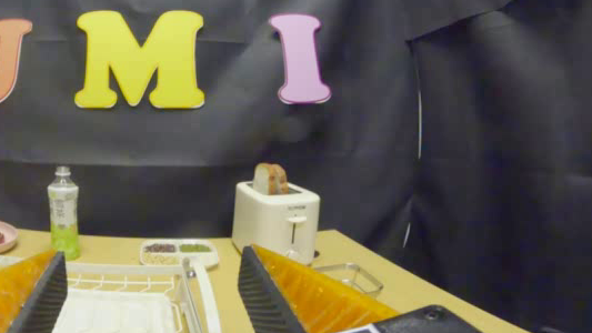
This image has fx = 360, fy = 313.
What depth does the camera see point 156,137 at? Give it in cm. Somewhere near 84.6 centimeters.
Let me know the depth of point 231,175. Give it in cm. About 94.4 centimeters from the camera.
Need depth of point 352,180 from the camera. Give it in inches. About 44.1 inches from the camera.
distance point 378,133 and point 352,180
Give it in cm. roughly 18.2 centimeters
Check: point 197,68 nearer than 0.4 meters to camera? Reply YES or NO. NO.
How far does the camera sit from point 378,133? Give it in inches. 44.2 inches or so.
